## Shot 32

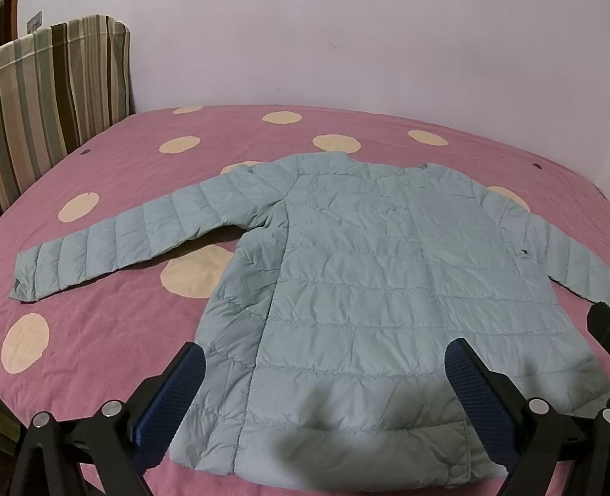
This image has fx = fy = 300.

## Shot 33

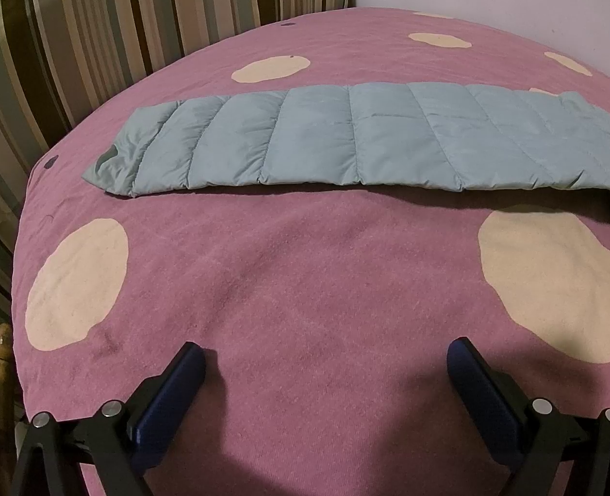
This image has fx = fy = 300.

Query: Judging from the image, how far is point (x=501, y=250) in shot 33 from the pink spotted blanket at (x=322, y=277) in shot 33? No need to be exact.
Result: 9 cm
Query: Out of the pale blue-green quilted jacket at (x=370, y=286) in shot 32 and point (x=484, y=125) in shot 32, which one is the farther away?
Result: point (x=484, y=125) in shot 32
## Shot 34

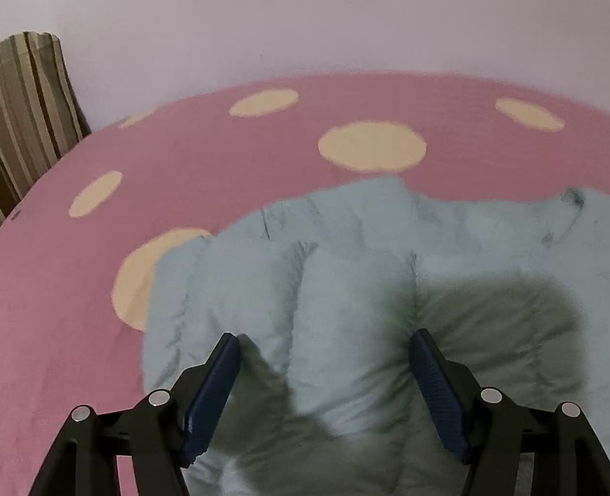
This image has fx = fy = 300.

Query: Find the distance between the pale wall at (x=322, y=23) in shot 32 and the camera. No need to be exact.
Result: 71 cm
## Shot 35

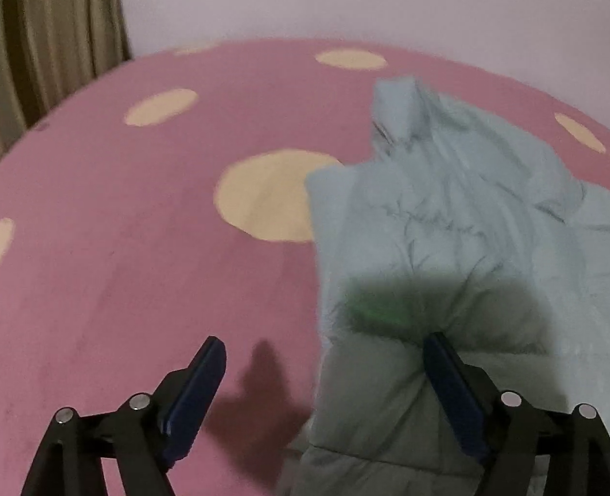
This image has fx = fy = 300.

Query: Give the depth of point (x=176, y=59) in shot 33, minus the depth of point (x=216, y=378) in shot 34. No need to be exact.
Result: 45 cm
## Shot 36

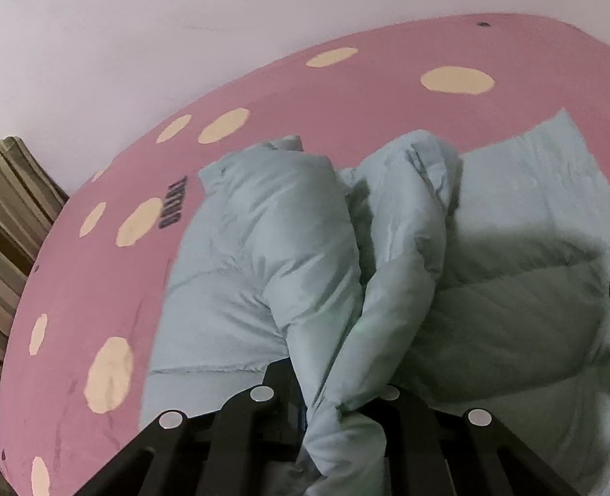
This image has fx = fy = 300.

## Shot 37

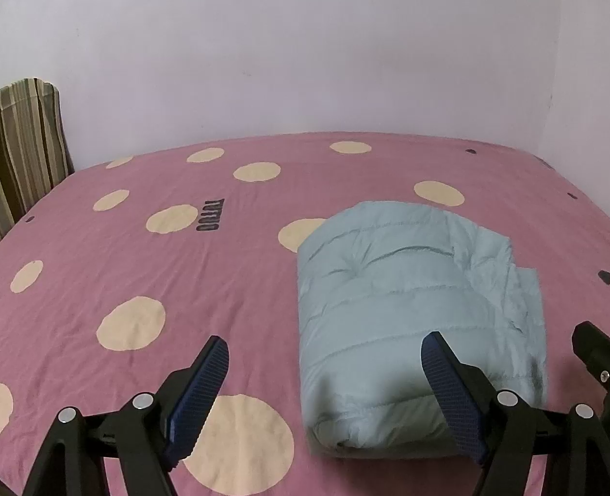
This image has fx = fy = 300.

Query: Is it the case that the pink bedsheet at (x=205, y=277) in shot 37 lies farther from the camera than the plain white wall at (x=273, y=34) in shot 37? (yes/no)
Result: no
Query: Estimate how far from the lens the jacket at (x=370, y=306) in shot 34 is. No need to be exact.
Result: 12 cm
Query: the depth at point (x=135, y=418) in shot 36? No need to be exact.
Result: 21 cm
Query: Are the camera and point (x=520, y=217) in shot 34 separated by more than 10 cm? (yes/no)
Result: yes
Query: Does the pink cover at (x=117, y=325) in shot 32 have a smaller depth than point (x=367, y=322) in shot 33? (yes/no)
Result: no
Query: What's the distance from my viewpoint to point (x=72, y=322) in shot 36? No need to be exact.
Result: 35 cm
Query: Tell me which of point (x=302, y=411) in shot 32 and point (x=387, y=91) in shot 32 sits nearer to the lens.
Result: point (x=302, y=411) in shot 32
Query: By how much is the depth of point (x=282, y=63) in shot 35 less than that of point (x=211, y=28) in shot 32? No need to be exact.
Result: 37 cm
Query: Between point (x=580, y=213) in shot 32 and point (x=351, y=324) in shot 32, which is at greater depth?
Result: point (x=580, y=213) in shot 32
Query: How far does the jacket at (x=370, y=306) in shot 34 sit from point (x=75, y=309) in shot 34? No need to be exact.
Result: 25 cm
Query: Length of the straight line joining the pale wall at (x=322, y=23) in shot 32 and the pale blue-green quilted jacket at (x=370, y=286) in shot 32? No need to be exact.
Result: 82 cm
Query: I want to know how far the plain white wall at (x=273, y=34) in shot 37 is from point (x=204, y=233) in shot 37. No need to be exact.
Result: 65 cm
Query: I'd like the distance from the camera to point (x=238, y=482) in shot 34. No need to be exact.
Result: 9 cm
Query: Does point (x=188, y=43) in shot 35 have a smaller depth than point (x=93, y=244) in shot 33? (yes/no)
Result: no
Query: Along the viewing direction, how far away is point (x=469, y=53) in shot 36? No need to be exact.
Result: 36 cm
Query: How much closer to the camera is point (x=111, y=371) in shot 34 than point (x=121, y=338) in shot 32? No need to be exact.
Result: 11 cm
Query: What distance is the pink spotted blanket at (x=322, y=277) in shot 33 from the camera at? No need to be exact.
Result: 13 cm
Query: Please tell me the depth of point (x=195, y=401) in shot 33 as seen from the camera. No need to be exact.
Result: 10 cm
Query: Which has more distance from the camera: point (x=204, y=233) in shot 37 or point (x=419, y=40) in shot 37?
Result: point (x=419, y=40) in shot 37
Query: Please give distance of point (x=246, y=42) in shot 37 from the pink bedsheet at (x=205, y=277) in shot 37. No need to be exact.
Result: 73 cm
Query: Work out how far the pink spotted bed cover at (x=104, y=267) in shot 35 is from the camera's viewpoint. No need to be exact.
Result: 17 cm
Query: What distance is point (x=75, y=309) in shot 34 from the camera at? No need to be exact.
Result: 21 cm
